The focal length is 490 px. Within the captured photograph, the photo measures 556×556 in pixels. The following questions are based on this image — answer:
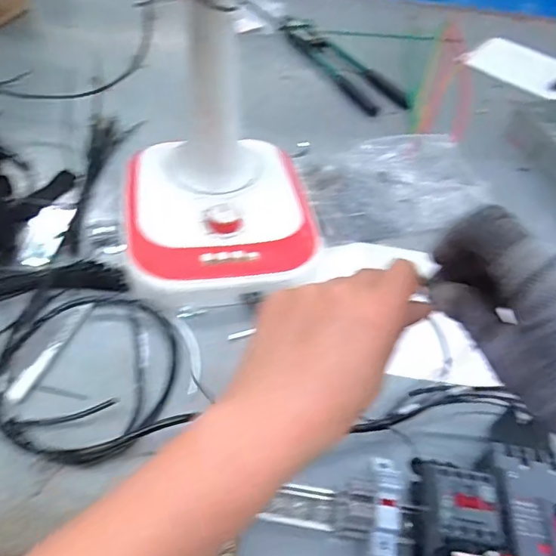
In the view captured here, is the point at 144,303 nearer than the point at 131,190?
Yes

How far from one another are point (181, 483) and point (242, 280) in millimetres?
369

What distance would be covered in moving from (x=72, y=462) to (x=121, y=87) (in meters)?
0.656

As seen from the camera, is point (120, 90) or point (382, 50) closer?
point (120, 90)

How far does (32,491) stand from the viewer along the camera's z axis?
0.434m

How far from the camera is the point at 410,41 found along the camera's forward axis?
3.729 ft

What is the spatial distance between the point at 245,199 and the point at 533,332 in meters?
0.456

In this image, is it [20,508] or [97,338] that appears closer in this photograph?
[20,508]

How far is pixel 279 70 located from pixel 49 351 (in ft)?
2.260

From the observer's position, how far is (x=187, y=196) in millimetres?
640

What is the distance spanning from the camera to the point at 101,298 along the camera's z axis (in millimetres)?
574

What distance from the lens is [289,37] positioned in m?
1.046

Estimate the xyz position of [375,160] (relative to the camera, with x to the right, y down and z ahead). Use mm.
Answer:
(148, -179, 749)

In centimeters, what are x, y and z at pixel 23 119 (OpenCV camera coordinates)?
(-39.8, -24.7, 76.7)

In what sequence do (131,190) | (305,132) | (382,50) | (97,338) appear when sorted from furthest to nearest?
(382,50) > (305,132) > (131,190) > (97,338)

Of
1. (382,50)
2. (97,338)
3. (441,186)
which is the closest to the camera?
(97,338)

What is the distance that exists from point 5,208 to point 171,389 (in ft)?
1.193

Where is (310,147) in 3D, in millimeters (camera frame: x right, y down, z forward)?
(53, -215, 811)

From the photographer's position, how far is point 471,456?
1.529 feet

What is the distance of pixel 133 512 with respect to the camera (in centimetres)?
22.2

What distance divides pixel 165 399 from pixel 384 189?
0.430m

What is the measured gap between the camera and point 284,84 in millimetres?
920

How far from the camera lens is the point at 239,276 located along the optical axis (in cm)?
58.7
